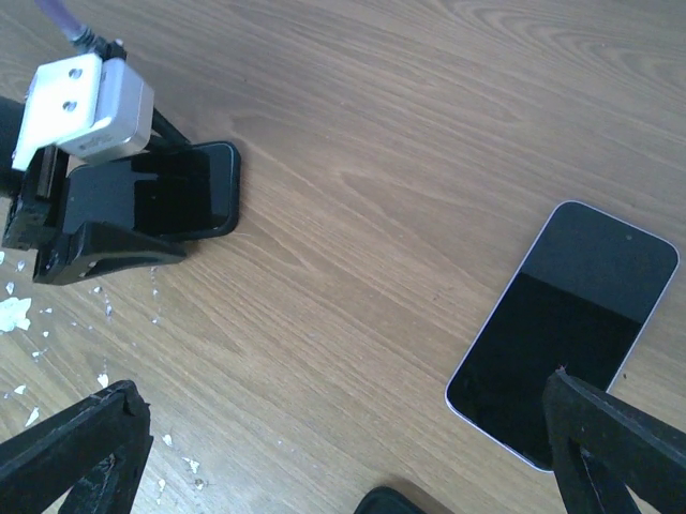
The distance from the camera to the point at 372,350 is 10.3 inches.
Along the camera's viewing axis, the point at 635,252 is 9.3 inches out.
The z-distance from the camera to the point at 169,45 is 14.9 inches.
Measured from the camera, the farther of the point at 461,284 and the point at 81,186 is the point at 81,186.
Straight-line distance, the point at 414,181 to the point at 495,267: 3.1 inches.
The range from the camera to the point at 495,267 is 10.3 inches.
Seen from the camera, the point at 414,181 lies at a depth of 11.4 inches.
